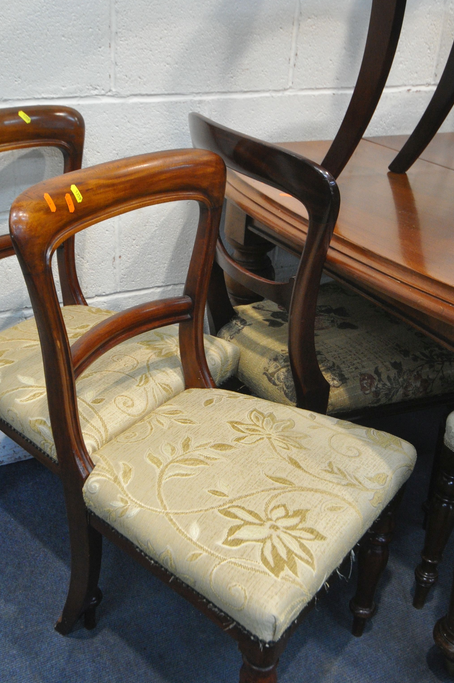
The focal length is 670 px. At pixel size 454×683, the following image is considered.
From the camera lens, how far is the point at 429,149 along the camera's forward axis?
1.72 meters

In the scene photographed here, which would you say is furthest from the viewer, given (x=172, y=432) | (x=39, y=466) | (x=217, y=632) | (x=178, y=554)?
(x=39, y=466)

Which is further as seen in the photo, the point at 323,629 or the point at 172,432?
the point at 323,629

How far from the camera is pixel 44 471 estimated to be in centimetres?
161

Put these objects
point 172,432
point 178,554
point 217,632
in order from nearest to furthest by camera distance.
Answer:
point 178,554 → point 172,432 → point 217,632

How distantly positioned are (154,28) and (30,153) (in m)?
0.36

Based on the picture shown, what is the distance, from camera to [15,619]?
122 centimetres

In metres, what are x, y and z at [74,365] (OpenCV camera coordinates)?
(-0.21, 0.03, 0.92)

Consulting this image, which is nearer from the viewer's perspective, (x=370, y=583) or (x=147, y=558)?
(x=147, y=558)

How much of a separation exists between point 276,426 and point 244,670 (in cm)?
36

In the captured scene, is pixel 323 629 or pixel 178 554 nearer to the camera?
pixel 178 554

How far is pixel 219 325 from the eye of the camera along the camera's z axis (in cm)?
142

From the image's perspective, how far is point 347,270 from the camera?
1.05 metres

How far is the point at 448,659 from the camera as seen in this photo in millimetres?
1136

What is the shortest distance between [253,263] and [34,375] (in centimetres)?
53

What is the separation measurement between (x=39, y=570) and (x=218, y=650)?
40 centimetres

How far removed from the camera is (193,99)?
60.1 inches

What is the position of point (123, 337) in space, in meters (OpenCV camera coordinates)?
(-0.16, -0.01, 1.03)

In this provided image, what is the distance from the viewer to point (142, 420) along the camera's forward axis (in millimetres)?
1073

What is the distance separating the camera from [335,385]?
123cm

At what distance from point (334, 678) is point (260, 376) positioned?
0.56 m

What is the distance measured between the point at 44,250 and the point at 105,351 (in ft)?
0.88

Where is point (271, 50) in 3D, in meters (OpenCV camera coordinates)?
(0.10, -0.67, 1.58)
